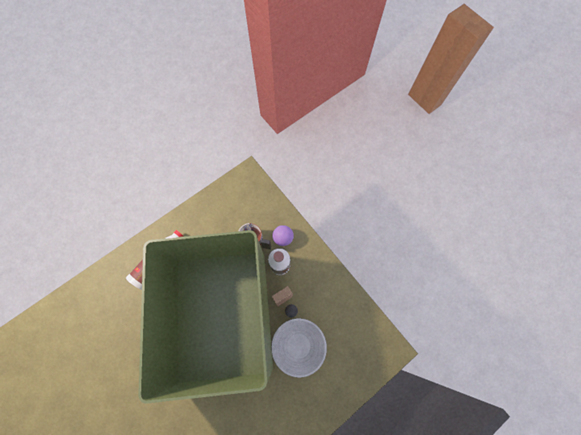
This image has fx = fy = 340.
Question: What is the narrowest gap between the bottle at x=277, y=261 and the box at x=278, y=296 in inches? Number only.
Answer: 2.1

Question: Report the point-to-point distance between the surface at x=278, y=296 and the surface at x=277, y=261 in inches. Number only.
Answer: 3.9

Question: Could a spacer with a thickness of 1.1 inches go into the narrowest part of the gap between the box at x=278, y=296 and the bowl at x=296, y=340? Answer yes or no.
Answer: yes

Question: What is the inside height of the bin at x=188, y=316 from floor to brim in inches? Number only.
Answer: 10.1

